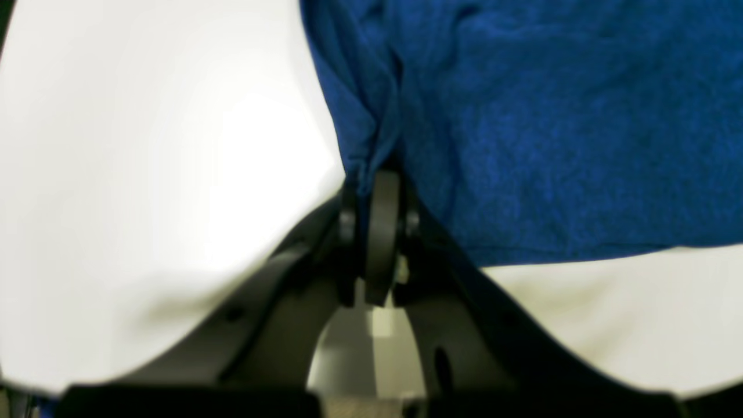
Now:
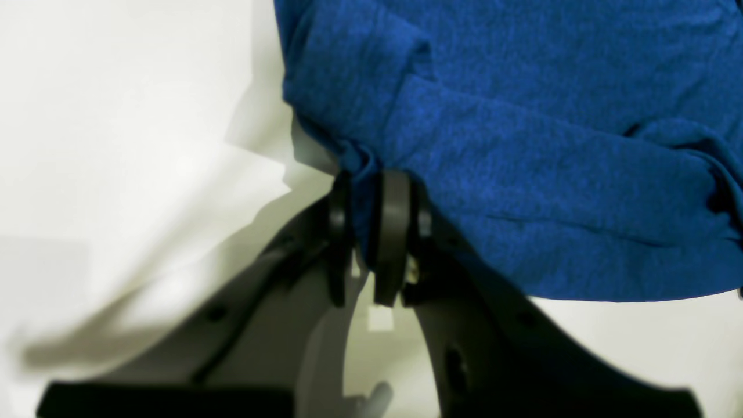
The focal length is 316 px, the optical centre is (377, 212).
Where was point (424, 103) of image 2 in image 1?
out of view
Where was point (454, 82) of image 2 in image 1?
out of view
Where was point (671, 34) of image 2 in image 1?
out of view
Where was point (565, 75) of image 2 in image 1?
out of view
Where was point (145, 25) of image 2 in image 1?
out of view
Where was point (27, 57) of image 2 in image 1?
out of view
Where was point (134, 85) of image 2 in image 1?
out of view
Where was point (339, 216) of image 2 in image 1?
on the gripper
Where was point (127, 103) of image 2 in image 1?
out of view
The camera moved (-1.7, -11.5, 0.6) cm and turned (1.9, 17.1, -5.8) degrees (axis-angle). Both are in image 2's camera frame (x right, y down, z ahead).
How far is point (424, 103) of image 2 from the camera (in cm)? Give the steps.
Same point in image 1: out of view, so can't triangulate
Depth by eye ≈ 12.7 cm
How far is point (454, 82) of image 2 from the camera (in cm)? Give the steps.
Same point in image 1: out of view, so can't triangulate
Depth by eye ≈ 14.4 cm
